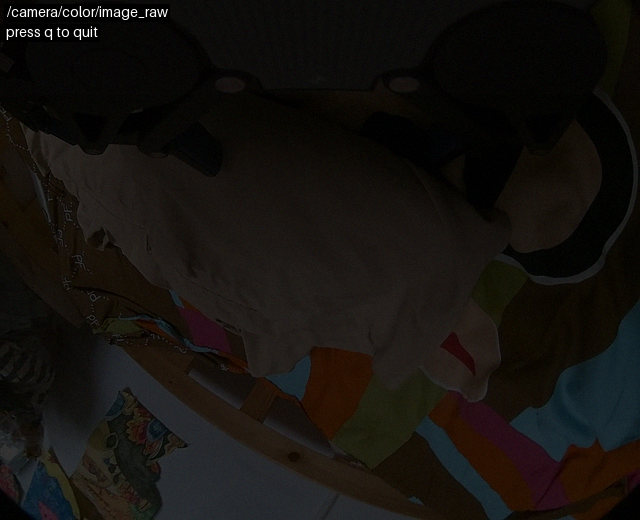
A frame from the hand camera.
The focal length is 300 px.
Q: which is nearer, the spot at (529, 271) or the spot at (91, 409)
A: the spot at (529, 271)
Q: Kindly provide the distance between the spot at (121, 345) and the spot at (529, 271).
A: About 73.2 centimetres.
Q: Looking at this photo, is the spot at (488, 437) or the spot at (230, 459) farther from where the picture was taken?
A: The more distant is the spot at (230, 459).
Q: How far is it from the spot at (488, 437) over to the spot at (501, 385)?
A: Approximately 6.5 centimetres.
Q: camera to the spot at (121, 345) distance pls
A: It's 54.7 centimetres away.
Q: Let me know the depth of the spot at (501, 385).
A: I'd estimate 15.2 centimetres.
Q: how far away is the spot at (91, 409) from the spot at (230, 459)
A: It's about 42.5 centimetres.
